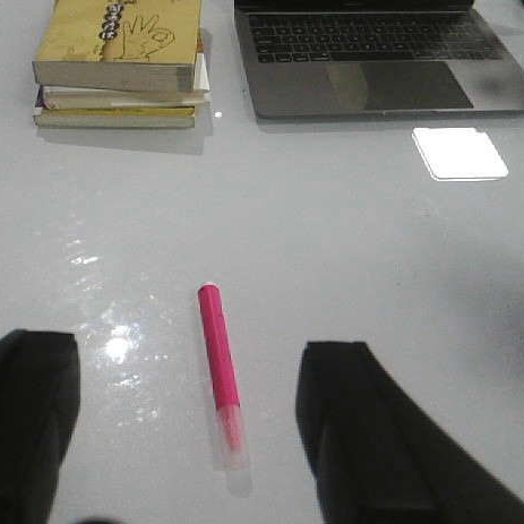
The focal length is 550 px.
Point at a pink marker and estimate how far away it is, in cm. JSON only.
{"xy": [233, 441], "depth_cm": 34.0}
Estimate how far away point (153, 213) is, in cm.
46.8
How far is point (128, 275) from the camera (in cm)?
42.6
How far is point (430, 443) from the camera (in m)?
0.082
